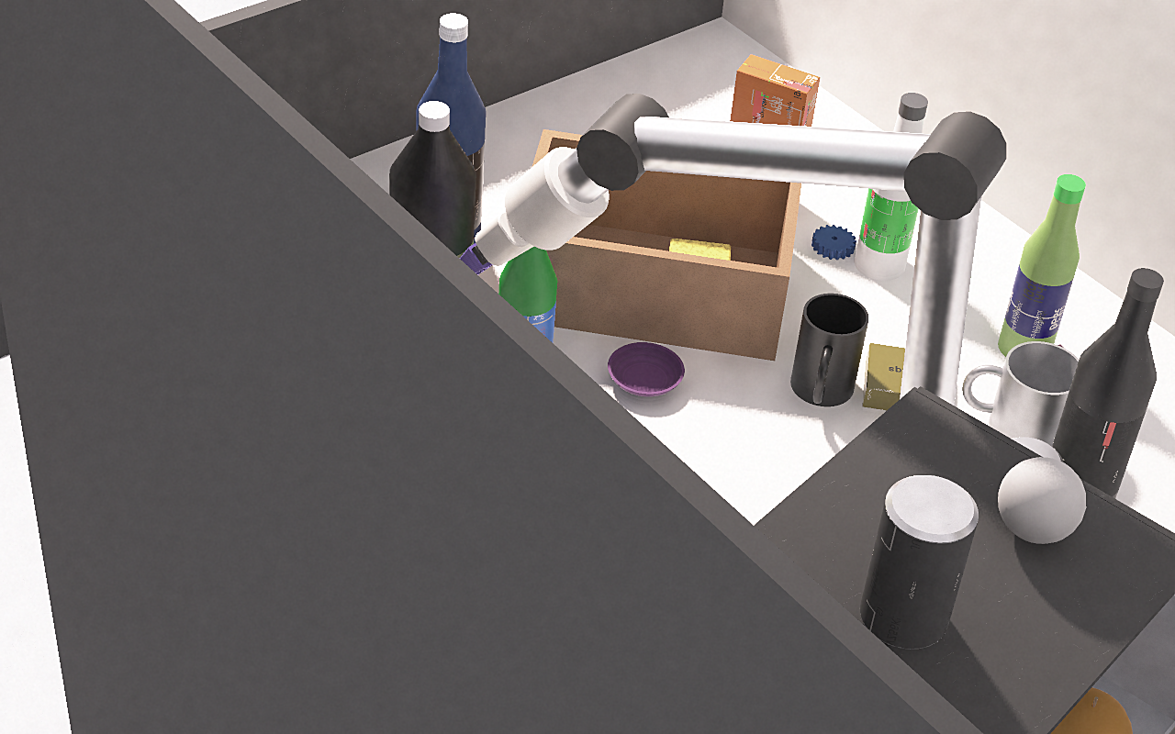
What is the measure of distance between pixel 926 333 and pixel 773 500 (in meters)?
0.41

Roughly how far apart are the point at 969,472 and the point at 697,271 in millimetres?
599

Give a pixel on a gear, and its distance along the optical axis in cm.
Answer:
(833, 242), 237.7 cm

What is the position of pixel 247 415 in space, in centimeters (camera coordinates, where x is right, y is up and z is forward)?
(-30.0, -4.2, 179.0)

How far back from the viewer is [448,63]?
216.3 centimetres

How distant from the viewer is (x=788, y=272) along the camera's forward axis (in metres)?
2.16

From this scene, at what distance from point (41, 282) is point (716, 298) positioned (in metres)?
0.71

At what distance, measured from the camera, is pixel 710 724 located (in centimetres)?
133.1

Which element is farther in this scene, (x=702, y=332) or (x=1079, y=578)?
(x=702, y=332)

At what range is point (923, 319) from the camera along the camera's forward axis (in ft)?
5.60

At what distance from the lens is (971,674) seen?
1.47m

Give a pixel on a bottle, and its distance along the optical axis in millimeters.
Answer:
[1112, 391], 1948 millimeters

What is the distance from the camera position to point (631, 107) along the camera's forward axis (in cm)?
180.6

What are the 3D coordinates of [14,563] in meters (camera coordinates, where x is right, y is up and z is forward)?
(-0.874, -0.300, 3.096)

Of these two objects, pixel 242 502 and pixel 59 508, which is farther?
pixel 59 508

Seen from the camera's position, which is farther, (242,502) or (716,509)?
(242,502)

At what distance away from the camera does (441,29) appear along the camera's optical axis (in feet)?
7.03

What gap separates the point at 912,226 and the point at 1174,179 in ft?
0.95

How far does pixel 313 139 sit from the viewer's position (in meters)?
1.50
